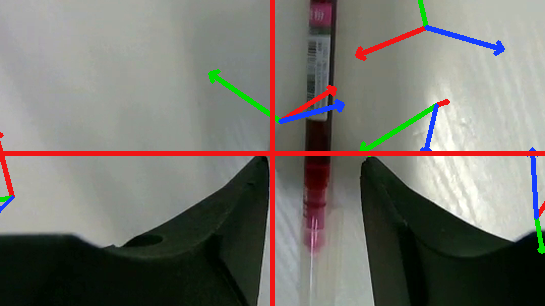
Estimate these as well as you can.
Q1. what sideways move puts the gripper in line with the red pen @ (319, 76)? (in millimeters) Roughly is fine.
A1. 2mm to the right

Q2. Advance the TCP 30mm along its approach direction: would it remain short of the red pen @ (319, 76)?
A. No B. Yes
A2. A. No

